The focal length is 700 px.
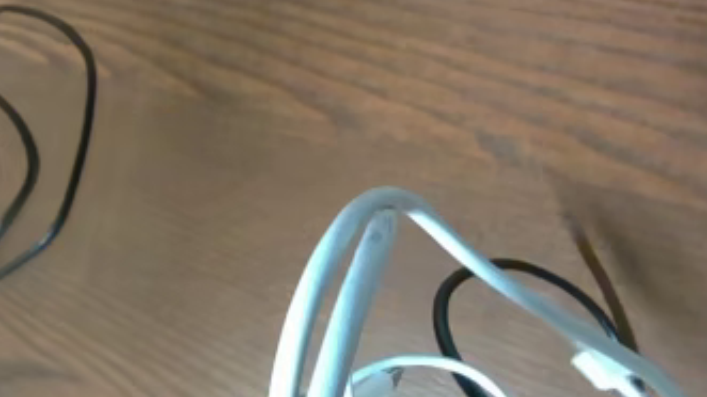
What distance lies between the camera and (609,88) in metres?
0.326

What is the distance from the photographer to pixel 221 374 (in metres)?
0.358

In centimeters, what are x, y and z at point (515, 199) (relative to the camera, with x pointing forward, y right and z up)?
(32.8, 7.2, -0.1)

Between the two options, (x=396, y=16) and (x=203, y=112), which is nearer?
(x=396, y=16)

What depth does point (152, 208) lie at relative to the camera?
0.399 metres

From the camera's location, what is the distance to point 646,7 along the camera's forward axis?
32.9 cm

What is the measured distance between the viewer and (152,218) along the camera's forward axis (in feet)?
1.302

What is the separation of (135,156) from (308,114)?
116mm

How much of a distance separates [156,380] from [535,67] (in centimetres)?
25.4

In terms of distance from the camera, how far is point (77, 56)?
45.0 centimetres

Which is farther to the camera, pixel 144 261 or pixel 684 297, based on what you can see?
pixel 144 261

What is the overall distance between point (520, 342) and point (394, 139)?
11.5 cm

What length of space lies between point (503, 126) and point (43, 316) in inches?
11.48

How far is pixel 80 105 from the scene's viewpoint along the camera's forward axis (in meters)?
0.438

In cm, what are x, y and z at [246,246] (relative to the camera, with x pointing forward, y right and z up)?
(37.1, -5.8, -2.6)

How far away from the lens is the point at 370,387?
1.045 ft

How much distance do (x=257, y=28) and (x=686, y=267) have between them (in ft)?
0.824

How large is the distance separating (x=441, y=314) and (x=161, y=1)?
0.265m

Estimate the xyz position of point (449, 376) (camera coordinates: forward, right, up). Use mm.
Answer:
(319, 42, -81)

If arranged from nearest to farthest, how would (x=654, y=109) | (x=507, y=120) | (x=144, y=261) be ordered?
1. (x=654, y=109)
2. (x=507, y=120)
3. (x=144, y=261)

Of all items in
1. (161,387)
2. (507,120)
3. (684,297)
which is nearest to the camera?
(684,297)

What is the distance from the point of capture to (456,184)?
0.339m
